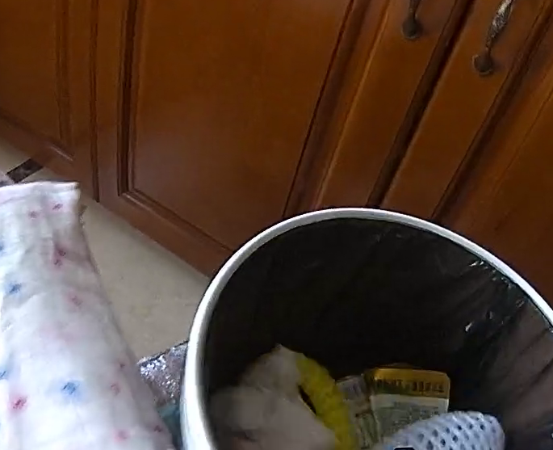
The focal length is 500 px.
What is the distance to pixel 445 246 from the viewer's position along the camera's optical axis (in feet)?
0.84

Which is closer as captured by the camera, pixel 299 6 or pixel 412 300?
pixel 412 300

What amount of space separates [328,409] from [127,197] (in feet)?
2.05

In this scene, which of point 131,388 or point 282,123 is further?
point 282,123

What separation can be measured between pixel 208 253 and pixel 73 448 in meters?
0.59

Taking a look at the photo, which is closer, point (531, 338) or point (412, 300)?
point (531, 338)

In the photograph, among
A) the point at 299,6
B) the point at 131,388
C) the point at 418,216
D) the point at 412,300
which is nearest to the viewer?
the point at 131,388

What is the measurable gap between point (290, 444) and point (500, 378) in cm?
13.1

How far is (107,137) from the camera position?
0.74 meters

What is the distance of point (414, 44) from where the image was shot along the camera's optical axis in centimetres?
42.0

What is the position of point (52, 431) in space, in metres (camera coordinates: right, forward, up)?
(-0.086, 0.162, -0.073)

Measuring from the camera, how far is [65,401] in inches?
6.74

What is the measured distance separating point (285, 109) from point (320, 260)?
0.33 meters

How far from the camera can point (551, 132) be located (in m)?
0.39

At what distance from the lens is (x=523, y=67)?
379 millimetres

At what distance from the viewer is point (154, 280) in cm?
80.7

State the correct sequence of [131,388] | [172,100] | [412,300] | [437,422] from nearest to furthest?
[131,388]
[437,422]
[412,300]
[172,100]

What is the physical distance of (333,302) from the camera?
26.9cm

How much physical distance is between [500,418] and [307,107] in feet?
1.21

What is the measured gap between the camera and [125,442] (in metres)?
0.17

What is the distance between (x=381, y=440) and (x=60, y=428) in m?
0.17

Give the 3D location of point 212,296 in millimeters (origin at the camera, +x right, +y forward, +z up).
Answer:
(-25, 190, -27)

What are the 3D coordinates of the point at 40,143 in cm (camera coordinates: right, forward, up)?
(-44.0, 86.6, 17.2)
